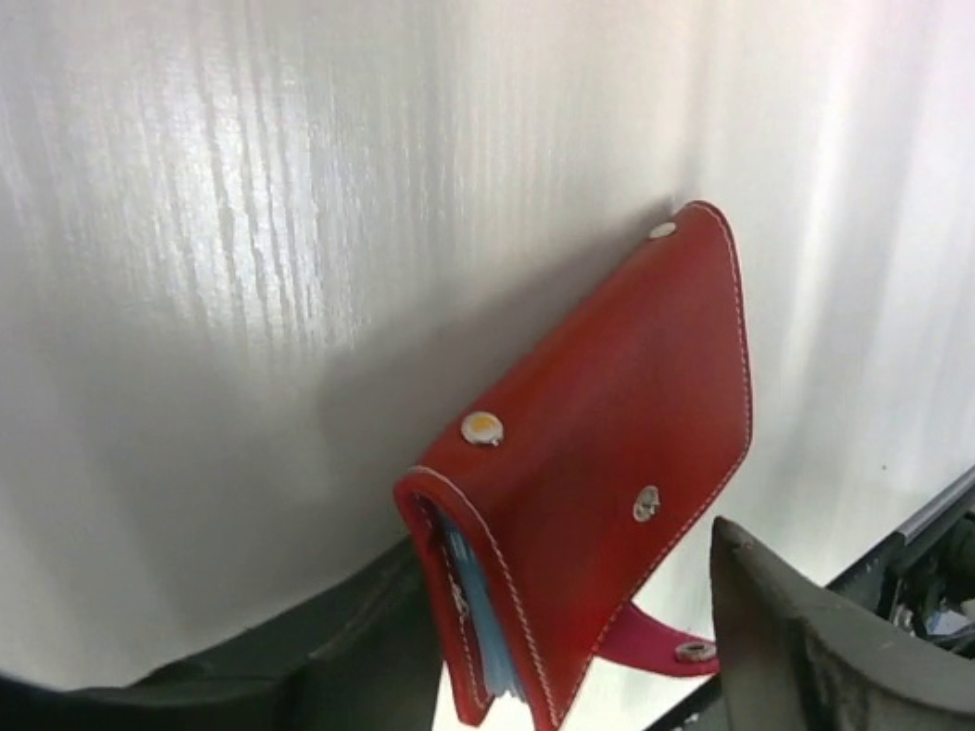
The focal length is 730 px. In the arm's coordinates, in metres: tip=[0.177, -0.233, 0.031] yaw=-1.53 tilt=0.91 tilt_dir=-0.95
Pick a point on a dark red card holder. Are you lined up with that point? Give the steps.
Dark red card holder: at (577, 472)
Where the gripper would land, going straight down: (577, 539)
Gap right in the image ≈ -0.001 m
Gap up in the image ≈ 0.017 m
Image right, in the arm's axes = (cos(yaw), sin(yaw)) = (cos(-1.53), sin(-1.53)) = (0.041, -0.999)
Image up, in the arm's axes = (-sin(yaw), cos(yaw)) = (0.999, 0.041)
Move = gap right × image right + gap up × image up = -0.001 × (0.041, -0.999) + 0.017 × (0.999, 0.041) = (0.017, 0.002) m
Target = tip + move = (0.177, -0.233) + (0.017, 0.002) = (0.194, -0.231) m
Distance to move = √(0.017² + 0.002²) = 0.017 m
Lined up (within 0.02 m)? 0.017 < 0.02, so yes
